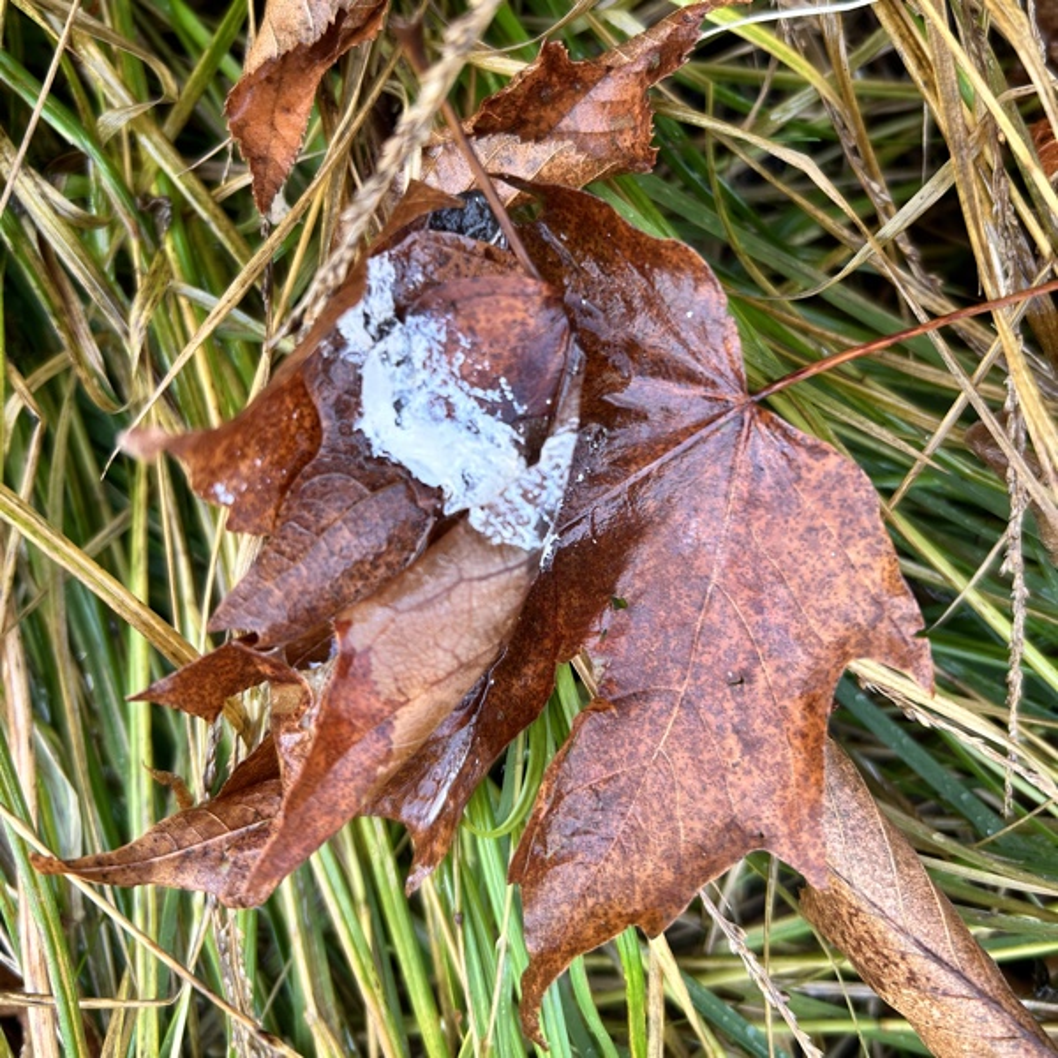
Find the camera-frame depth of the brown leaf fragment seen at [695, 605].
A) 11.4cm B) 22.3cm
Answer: B
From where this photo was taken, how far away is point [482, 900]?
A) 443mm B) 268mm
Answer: B
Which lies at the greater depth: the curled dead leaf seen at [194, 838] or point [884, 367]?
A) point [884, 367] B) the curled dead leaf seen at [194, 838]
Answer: A
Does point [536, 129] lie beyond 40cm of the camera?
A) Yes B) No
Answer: B
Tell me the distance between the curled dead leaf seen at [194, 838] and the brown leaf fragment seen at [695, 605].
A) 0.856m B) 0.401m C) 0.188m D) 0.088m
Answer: D
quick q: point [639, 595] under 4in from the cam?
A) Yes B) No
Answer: B
